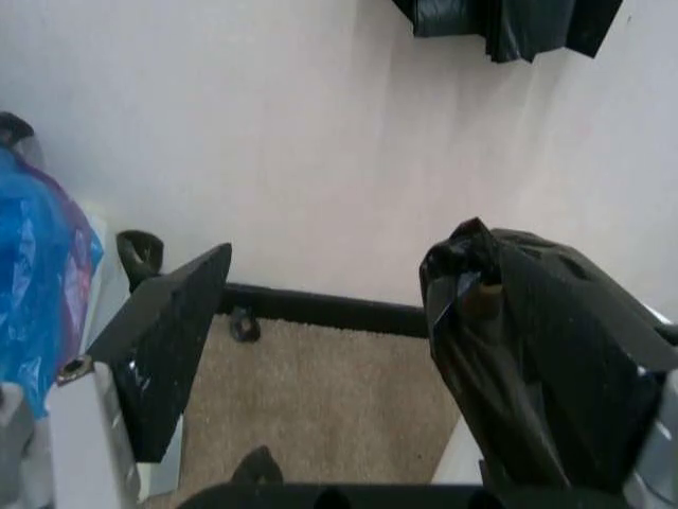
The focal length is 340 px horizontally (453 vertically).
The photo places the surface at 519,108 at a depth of 46.9 centimetres.
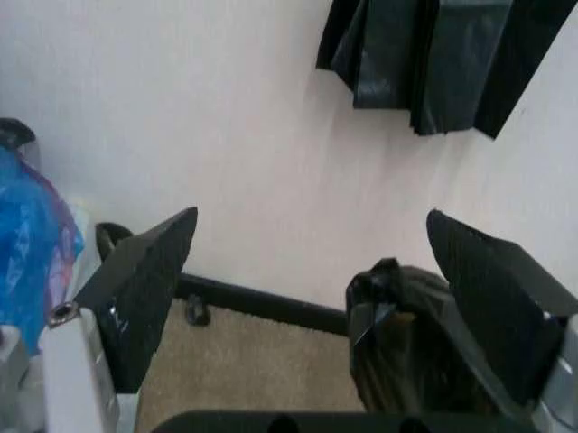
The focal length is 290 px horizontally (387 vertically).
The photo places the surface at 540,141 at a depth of 47.9 centimetres.
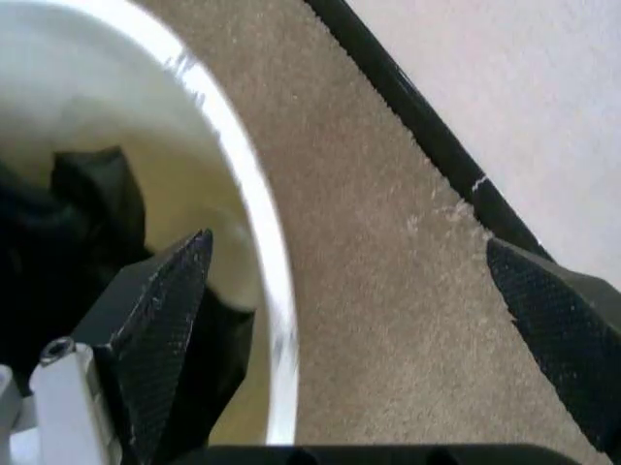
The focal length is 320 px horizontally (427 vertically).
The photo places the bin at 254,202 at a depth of 12.1 centimetres.
